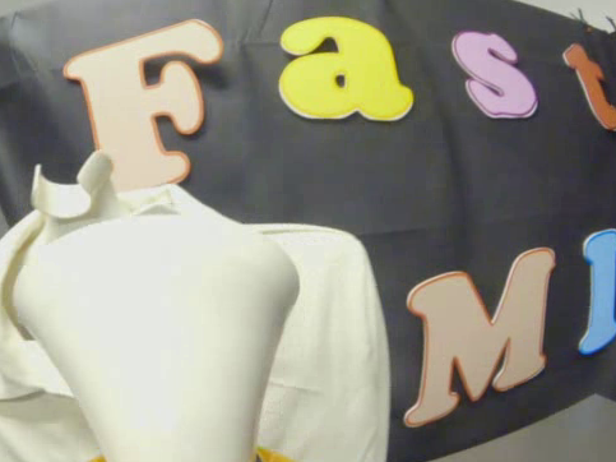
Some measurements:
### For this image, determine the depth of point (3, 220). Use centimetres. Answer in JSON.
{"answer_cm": 58.1}

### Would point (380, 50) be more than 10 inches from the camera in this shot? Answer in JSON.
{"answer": true}

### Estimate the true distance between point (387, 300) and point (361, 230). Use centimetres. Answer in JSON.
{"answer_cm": 13.9}

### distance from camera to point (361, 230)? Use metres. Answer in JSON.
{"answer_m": 0.668}

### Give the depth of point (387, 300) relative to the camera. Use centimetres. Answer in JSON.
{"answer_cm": 67.5}

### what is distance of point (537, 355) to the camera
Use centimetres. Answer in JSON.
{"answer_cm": 74.1}

